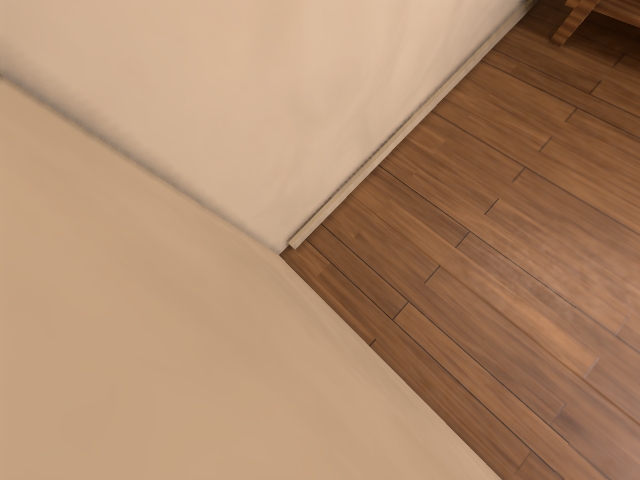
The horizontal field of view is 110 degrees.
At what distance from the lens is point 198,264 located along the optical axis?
0.267 meters

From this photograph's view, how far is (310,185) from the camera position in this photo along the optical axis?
103.6cm

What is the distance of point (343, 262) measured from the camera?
1.277 meters

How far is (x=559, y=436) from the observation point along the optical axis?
3.192 feet

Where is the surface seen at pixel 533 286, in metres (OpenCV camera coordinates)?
(1.076, 0.234, 1.133)

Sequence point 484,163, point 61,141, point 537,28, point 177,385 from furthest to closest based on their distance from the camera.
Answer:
1. point 537,28
2. point 484,163
3. point 61,141
4. point 177,385

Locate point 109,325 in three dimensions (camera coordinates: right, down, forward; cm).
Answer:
(-10.6, 4.3, 11.4)

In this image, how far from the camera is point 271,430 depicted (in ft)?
0.468

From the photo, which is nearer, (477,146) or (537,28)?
(477,146)

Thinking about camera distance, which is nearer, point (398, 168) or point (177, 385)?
point (177, 385)

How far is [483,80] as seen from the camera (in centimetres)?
147.5

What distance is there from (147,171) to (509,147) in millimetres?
1766

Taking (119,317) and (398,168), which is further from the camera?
(398,168)

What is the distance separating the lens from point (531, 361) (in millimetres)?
1054

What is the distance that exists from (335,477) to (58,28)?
546 millimetres

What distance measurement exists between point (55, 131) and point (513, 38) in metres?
2.411

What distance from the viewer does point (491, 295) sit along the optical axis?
114.5 centimetres

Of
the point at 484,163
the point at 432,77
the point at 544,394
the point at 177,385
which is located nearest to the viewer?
the point at 177,385

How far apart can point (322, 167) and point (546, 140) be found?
4.531 feet

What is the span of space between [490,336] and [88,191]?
4.818ft

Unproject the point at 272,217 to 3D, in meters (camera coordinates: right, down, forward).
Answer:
(-0.206, -0.098, 0.975)

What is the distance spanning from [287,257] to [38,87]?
3.571ft

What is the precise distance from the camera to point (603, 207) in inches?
46.82
